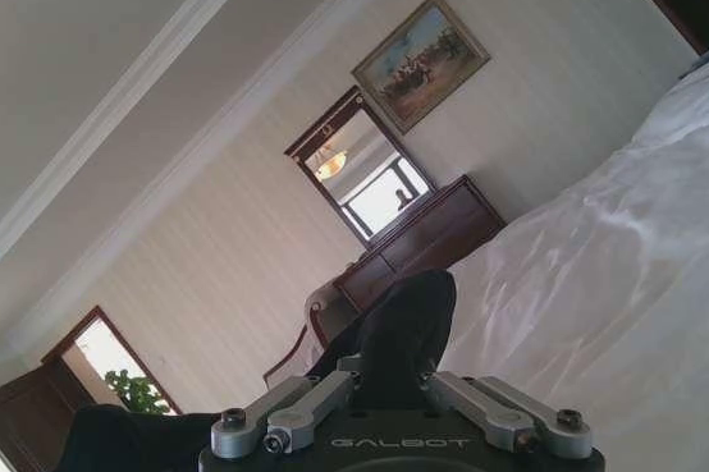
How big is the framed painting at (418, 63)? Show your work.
Real size ≈ 79.3 cm
Edge pixels: (375, 102), (463, 24)
Apparent size = √((463 − 375)² + (102 − 24)²) = 118 px
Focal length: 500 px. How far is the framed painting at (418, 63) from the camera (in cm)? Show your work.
Depth = focal length × real size ÷ apparent size = 500 × 79.3 ÷ 118 = 336.0 cm
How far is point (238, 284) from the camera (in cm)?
414.4
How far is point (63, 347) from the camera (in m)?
4.628
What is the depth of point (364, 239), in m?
3.764
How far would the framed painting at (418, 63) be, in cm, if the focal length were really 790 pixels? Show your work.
Depth = focal length × real size ÷ apparent size = 790 × 79.3 ÷ 118 = 530.9 cm
